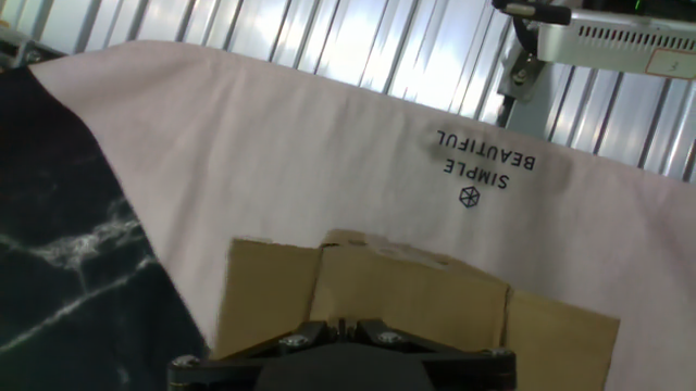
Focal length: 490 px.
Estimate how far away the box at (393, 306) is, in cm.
23.9
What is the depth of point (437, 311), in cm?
26.3
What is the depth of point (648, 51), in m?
0.225
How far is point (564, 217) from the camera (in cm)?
40.7
